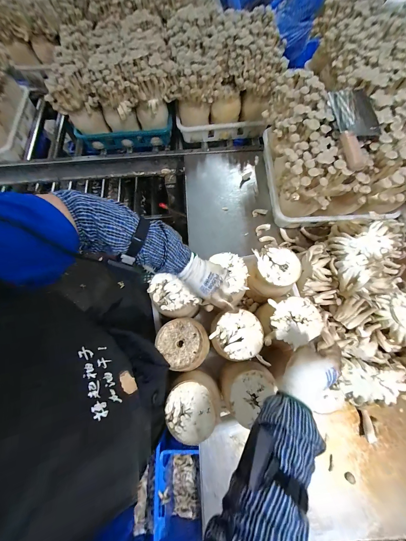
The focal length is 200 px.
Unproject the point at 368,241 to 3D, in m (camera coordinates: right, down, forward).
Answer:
(0.434, -0.075, 0.536)

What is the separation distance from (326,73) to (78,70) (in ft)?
3.303

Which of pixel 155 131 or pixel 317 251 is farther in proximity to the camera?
pixel 155 131

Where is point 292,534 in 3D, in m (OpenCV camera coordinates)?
(0.110, 0.324, 0.251)

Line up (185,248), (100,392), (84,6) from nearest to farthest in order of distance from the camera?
(100,392), (185,248), (84,6)

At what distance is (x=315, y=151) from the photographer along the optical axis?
54.8 cm

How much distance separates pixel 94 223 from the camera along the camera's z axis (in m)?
0.326

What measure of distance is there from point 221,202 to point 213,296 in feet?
1.648

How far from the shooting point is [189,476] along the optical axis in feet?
3.503

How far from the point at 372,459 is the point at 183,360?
593 mm

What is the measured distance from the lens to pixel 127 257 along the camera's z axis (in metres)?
0.398

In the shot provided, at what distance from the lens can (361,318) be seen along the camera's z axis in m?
0.574

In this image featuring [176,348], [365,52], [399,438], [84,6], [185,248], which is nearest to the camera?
[185,248]

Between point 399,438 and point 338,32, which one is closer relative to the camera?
point 399,438

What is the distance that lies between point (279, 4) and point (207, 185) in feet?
3.510

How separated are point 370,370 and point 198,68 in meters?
1.129

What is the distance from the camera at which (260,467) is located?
0.958 ft

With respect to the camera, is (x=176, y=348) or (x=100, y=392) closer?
(x=100, y=392)

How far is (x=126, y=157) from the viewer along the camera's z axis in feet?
3.077

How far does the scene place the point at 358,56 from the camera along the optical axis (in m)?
0.750

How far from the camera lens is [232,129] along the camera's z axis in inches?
36.89

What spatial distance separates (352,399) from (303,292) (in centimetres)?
30.3

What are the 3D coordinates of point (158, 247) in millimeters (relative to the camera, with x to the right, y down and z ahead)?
(-90, -46, 411)
